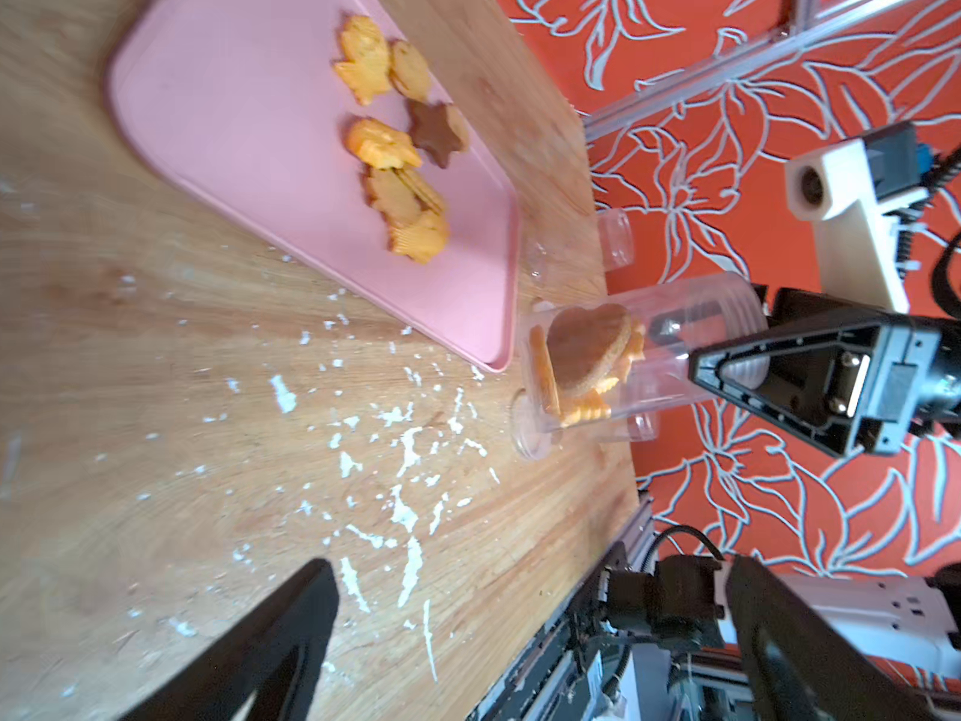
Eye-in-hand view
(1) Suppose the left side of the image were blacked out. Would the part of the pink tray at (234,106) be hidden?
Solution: yes
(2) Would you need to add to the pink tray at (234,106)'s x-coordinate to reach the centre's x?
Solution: yes
